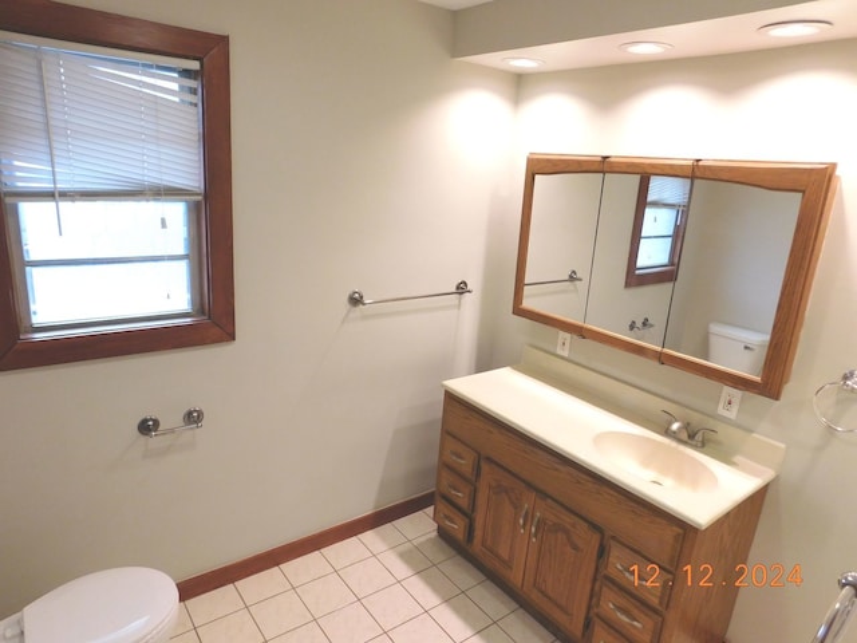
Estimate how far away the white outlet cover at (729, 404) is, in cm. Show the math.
Edge pixels: (733, 388), (725, 417)
Actual size: about 10.4 cm
Size in the image = sqrt((733 - 725)^2 + (417 - 388)^2) = 30 px
Focal length: about 550 px
Distance = focal length * actual size / size in the image = 550 * 10.4 / 30 = 190.7 cm
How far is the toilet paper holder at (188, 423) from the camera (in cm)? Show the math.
Edge pixels: (136, 429), (204, 416)
Actual size: about 24.1 cm
Size in the image = sqrt((204 - 136)^2 + (429 - 416)^2) = 69 px
Distance = focal length * actual size / size in the image = 550 * 24.1 / 69 = 192.1 cm
